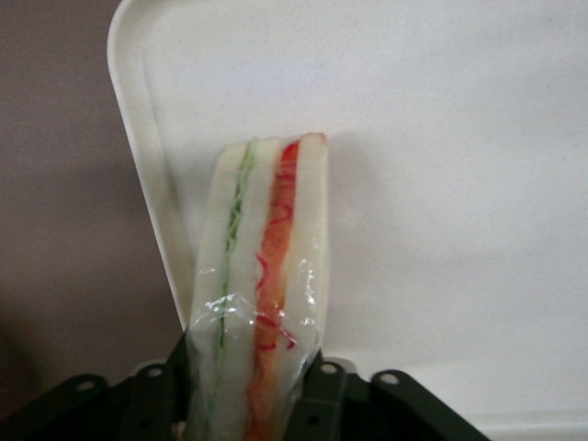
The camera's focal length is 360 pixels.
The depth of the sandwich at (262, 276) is 4.7 inches.
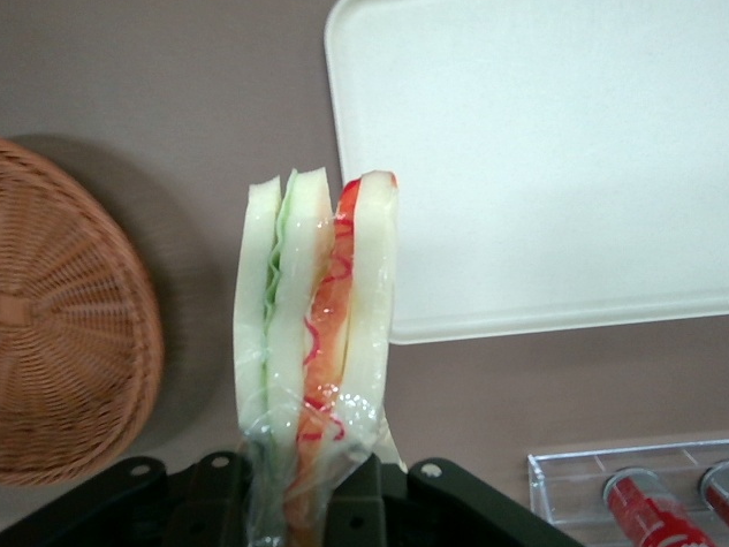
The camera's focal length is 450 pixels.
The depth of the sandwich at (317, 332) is 4.8 inches.
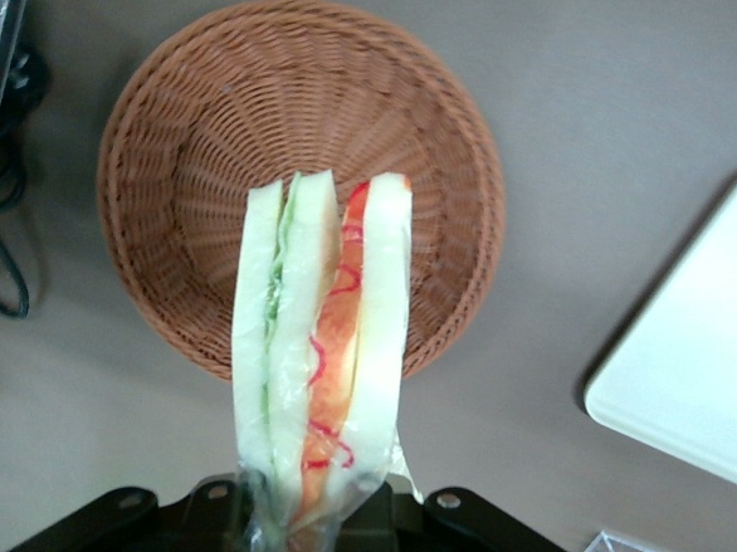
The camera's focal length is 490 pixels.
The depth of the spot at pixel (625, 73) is 14.2 inches.
